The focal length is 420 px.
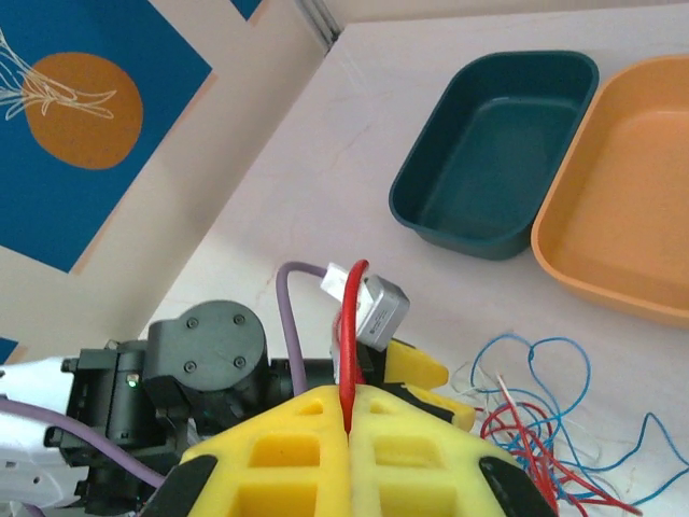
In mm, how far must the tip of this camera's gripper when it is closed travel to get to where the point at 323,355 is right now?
424

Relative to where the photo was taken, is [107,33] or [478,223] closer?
[478,223]

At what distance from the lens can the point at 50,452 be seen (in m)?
0.26

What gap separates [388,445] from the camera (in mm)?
72

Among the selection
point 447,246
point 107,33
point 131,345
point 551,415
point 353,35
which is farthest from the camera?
point 353,35

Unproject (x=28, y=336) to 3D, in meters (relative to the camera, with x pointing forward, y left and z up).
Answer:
(0.642, 0.481, -0.120)

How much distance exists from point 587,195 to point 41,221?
70.9 centimetres

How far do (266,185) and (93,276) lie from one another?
31.7 centimetres

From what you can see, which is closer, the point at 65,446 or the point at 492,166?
the point at 65,446

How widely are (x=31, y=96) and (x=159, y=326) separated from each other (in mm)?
510

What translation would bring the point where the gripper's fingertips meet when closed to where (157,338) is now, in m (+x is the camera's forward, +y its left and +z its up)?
(0.144, 0.106, -0.012)

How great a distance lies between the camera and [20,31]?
53.3 cm

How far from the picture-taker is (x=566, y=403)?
364mm

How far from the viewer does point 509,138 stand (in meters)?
0.51

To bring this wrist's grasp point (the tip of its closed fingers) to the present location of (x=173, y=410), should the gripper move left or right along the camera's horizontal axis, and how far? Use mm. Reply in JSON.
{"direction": "left", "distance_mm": 106}

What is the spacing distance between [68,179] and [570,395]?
27.27 inches

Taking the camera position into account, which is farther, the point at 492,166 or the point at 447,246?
the point at 492,166

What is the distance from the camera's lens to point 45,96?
568 millimetres

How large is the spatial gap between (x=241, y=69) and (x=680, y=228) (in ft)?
2.29

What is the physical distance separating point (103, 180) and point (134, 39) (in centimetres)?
21.6

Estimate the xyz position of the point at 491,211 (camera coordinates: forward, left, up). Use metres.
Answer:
(0.479, -0.169, 0.053)

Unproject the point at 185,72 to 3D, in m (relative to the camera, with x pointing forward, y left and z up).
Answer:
(0.694, 0.259, 0.307)

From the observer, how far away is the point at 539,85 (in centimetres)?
49.5

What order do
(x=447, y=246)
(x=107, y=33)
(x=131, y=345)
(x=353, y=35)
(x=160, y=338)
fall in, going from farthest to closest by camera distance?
(x=353, y=35) > (x=107, y=33) > (x=447, y=246) > (x=131, y=345) > (x=160, y=338)

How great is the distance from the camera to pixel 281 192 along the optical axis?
2.250ft

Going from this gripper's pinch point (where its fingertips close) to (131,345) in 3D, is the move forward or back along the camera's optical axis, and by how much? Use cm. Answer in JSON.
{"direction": "forward", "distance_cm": 21.4}

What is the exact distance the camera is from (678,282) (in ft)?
1.18
